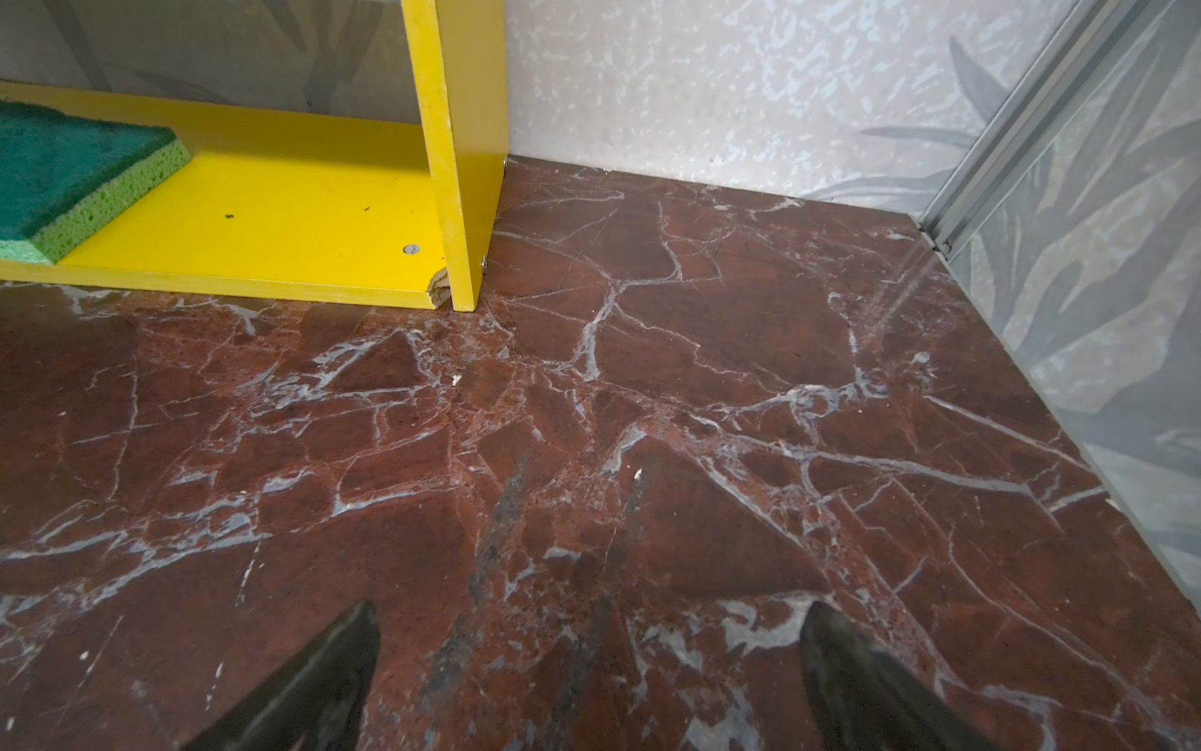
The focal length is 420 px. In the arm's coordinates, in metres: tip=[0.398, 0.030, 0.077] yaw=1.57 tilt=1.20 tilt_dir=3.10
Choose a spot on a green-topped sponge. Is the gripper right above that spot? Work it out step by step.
Green-topped sponge: at (89, 173)
Spot straight below the gripper: (561, 677)
Gap right in the image ≈ -0.274 m
Gap up in the image ≈ 0.217 m
Image right, in the arm's axes = (cos(yaw), sin(yaw)) = (cos(1.57), sin(1.57)) = (0.001, 1.000)
Image up, in the arm's axes = (-sin(yaw), cos(yaw)) = (-1.000, 0.001)
Move = gap right * image right + gap up * image up = -0.274 * (0.001, 1.000) + 0.217 * (-1.000, 0.001) = (-0.217, -0.274) m
Target = tip + move = (0.398, 0.030) + (-0.217, -0.274) = (0.181, -0.244) m
Distance to move = sqrt((-0.217)^2 + (-0.274)^2) = 0.350 m
Lined up (within 0.02 m)? 0.350 >= 0.02, so no
